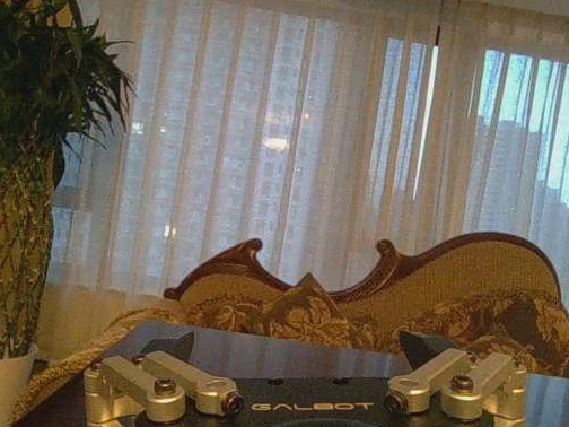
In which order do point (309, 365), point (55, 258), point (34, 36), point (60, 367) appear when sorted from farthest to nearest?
point (55, 258) > point (34, 36) > point (60, 367) > point (309, 365)

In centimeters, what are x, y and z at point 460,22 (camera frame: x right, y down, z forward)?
(100.6, -109.6, 261.7)

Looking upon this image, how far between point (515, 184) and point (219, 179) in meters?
1.713

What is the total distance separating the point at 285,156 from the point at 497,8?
1499 mm

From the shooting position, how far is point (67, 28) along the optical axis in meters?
1.599

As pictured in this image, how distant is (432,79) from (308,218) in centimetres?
106.9

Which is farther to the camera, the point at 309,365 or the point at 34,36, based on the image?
the point at 34,36

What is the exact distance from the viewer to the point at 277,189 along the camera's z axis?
99.02 inches

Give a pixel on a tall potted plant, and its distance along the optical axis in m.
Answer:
[15, 185], 1.648 m

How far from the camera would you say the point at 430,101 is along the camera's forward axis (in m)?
2.594

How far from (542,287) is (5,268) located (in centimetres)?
217.0

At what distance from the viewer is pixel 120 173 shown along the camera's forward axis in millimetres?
2460

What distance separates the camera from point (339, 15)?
8.368 feet

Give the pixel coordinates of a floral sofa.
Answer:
(454, 299)

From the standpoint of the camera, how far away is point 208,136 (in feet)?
8.181

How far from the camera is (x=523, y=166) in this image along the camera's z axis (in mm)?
2623

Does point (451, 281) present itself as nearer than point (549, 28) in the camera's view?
Yes

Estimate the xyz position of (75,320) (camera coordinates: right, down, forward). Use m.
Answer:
(-1.169, 0.596, 2.417)

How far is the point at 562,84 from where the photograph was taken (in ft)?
8.686
